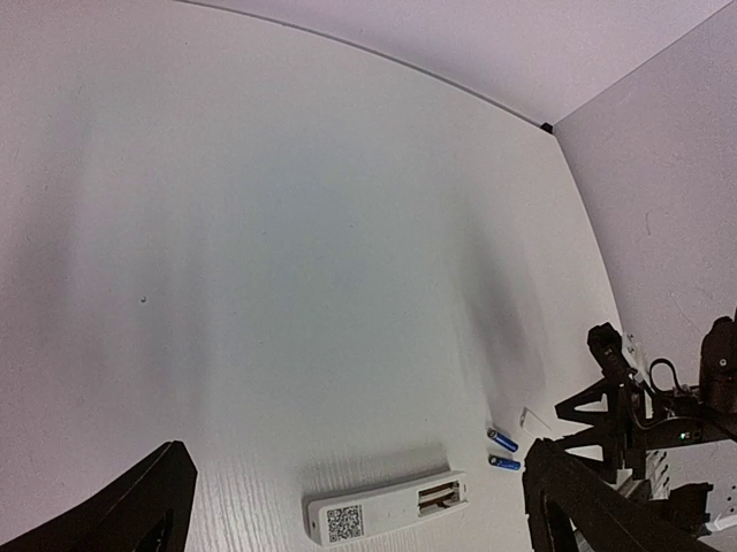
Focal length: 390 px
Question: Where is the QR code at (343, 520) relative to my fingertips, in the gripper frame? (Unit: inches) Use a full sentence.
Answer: Move the gripper 0.4 in to the left, 7.3 in down and 3.3 in forward.

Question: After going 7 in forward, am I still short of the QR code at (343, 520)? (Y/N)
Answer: N

